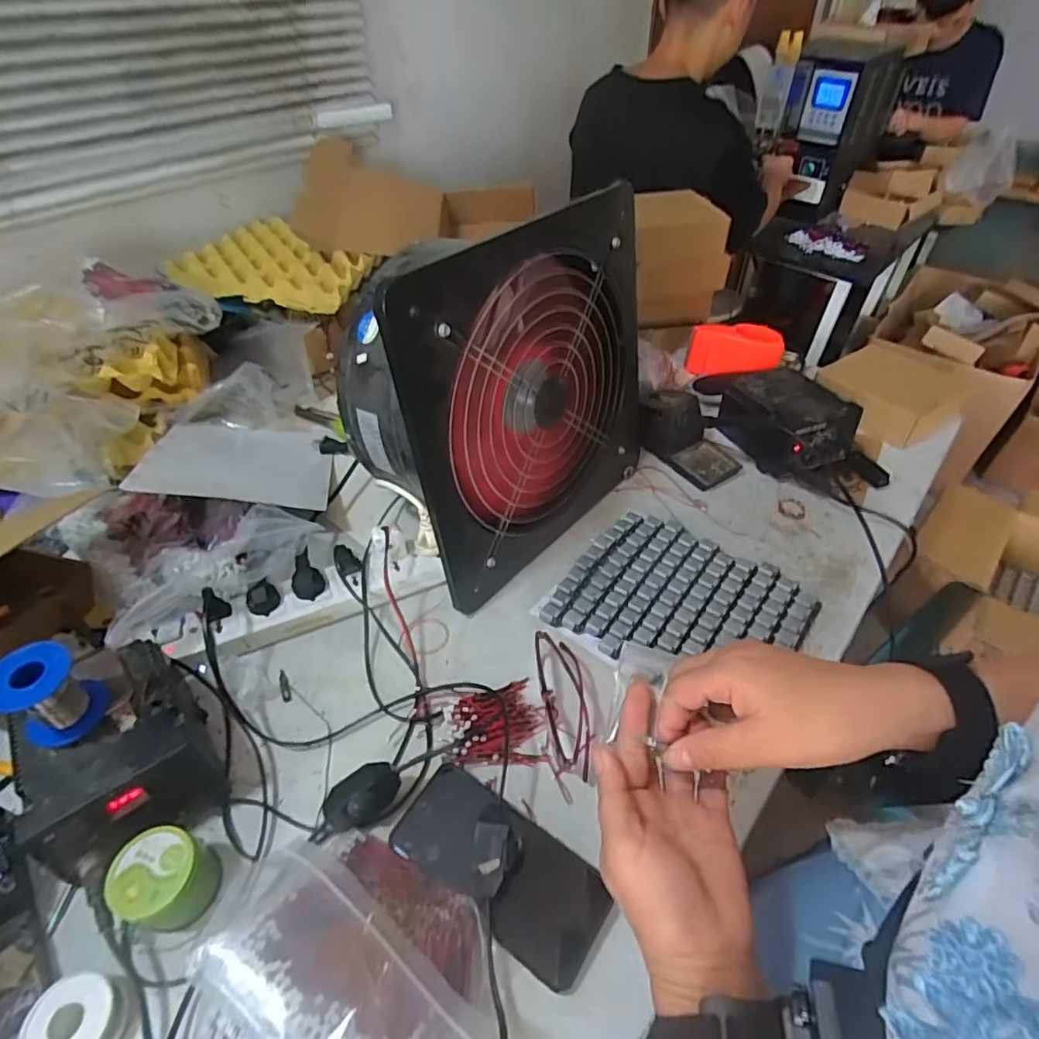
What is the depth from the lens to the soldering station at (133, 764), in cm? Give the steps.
Edge pixels: (14, 824), (206, 715)
True size across the line of sight ~ 17.7 cm
Size in pixels = sqrt((206 - 14)**2 + (824 - 715)**2) = 221 px
Focal length ~ 590 px
Distance = focal length * true size / size in pixels = 590 * 17.7 / 221 = 47.3 cm
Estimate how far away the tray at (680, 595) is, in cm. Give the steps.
Edge pixels: (582, 555), (799, 648)
True size across the line of sight ~ 25.4 cm
Size in pixels = sqrt((799 - 582)**2 + (648 - 555)**2) = 236 px
Distance = focal length * true size / size in pixels = 590 * 25.4 / 236 = 63.5 cm
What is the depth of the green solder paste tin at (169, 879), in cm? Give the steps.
Edge pixels: (103, 879), (221, 879)
True size across the line of sight ~ 8.6 cm
Size in pixels = 221 - 103 = 118 px
Distance = focal length * true size / size in pixels = 590 * 8.6 / 118 = 43.0 cm
